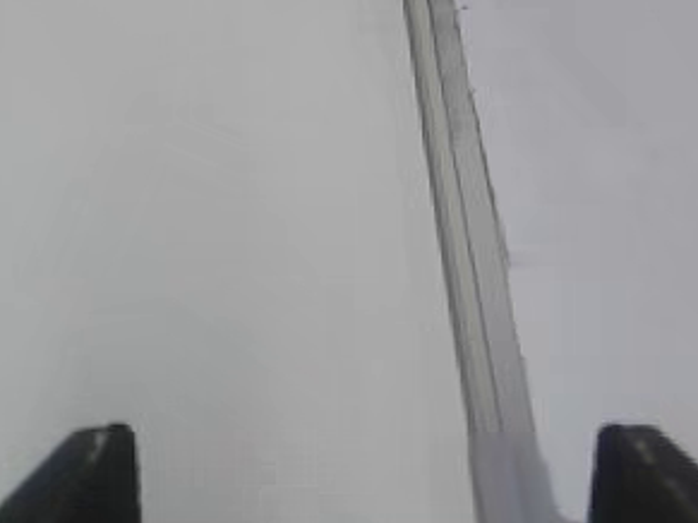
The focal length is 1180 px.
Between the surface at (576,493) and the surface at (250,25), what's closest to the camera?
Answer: surface at (576,493)
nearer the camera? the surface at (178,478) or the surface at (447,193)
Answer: surface at (178,478)
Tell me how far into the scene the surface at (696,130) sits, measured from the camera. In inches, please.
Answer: 17.4
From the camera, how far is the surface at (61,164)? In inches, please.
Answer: 17.7
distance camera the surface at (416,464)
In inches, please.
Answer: 14.8
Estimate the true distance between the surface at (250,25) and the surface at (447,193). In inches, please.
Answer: 4.8
